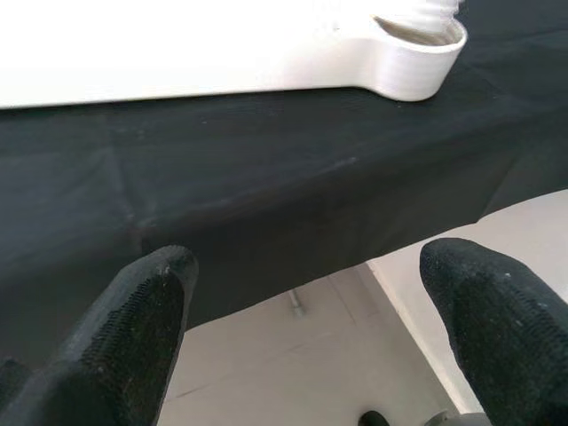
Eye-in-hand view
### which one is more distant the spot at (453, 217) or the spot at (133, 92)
the spot at (453, 217)

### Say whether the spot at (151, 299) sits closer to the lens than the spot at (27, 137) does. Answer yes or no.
yes

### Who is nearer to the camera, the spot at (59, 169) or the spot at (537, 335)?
the spot at (537, 335)

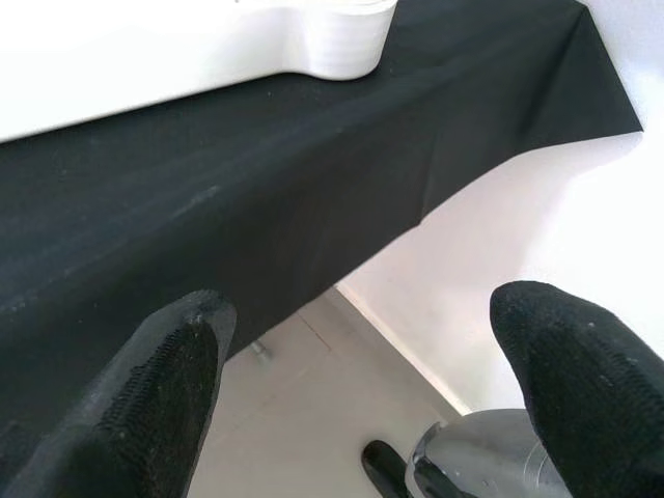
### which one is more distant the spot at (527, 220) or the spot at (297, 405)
the spot at (297, 405)

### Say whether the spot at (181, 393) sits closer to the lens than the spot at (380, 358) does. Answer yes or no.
yes

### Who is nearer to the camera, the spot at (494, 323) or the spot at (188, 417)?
the spot at (188, 417)

